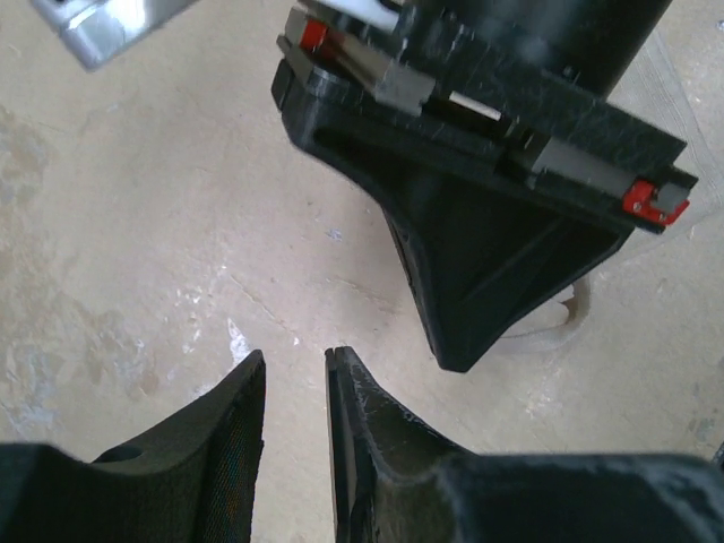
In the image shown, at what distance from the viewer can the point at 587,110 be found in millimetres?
103

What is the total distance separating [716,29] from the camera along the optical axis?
0.794 feet

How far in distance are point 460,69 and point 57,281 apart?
286mm

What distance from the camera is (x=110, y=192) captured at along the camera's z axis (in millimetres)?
278

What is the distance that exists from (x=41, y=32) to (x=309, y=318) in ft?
0.761

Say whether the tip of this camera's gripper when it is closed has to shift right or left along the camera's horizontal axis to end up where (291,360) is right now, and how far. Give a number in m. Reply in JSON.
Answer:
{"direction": "left", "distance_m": 0.023}

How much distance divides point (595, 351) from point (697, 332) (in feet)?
0.161

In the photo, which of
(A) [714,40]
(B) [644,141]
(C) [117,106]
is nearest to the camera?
(B) [644,141]

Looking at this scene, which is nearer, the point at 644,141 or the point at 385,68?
the point at 385,68

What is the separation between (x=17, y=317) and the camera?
290 mm

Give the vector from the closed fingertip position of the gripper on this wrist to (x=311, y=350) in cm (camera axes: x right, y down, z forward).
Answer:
(-1.1, 1.8, 12.7)

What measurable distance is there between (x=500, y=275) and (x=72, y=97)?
10.48 inches

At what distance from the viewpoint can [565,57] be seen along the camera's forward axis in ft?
0.346

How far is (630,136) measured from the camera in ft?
0.359

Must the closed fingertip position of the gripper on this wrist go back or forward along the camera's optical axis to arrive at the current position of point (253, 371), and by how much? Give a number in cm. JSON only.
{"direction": "back", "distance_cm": 2.5}

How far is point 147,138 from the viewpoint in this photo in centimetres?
27.3

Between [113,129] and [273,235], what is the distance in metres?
0.114

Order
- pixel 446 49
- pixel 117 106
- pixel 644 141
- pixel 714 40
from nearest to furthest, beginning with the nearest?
pixel 446 49
pixel 644 141
pixel 714 40
pixel 117 106

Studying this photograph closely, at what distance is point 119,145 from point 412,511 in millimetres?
288

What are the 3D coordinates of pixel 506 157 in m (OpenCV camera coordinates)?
(0.034, -0.027, 0.119)

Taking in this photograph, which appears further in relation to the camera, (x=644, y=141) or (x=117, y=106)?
(x=117, y=106)

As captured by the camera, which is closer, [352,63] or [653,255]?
[352,63]

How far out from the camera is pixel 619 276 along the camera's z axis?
0.838 feet

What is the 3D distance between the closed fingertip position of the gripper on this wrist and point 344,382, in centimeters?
3.2

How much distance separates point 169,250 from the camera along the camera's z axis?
0.277m

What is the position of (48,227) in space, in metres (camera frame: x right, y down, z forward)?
(-0.192, -0.027, 0.283)

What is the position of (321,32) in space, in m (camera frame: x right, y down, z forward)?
(-0.010, -0.057, 0.116)
